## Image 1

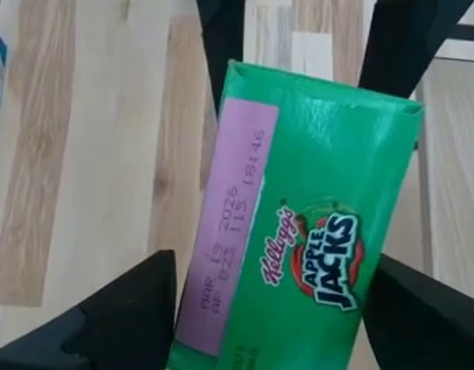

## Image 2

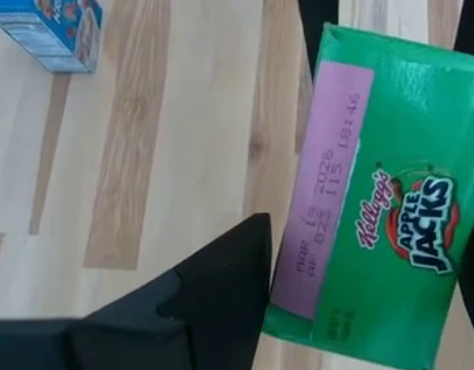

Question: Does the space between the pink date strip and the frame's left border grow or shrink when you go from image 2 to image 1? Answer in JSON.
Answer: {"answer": "shrink"}

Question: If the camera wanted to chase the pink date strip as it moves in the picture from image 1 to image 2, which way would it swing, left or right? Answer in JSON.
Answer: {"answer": "right"}

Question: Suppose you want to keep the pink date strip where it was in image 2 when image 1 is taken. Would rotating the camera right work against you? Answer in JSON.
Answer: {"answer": "yes"}

